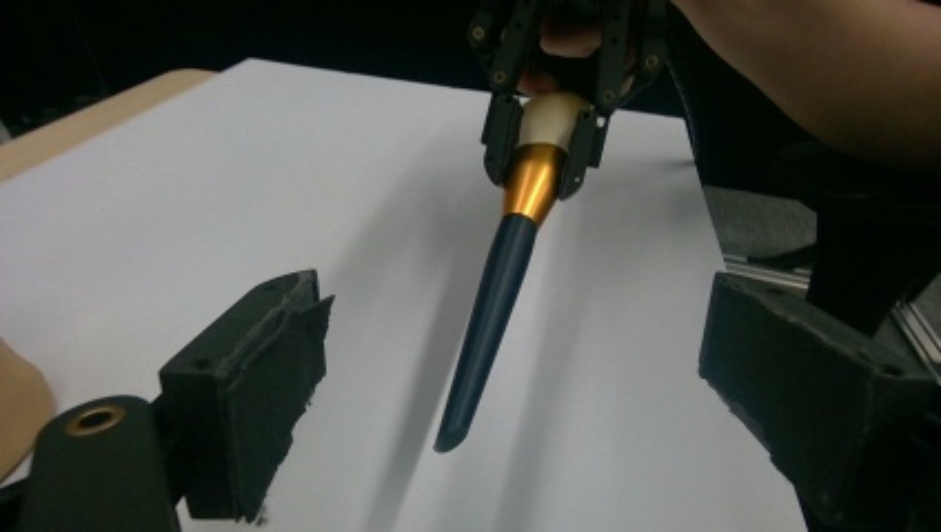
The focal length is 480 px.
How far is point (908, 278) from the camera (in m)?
0.412
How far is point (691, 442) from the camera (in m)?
0.215
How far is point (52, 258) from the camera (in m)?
0.285
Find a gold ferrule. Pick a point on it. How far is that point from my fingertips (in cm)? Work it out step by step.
Where the fingertips would meet: at (514, 293), depth ≈ 11.2 cm
Gold ferrule: at (538, 162), depth ≈ 20.6 cm
Ahead = object depth − fingertip depth = 20.6 − 11.2 = 9.4 cm
Right of the fingertips ≈ 1.9 cm
Down from the fingertips ≈ -5.0 cm
Distance = √(ahead² + right² + down²) = √(9.4² + 1.9² + (-5.0)²) = 10.8 cm
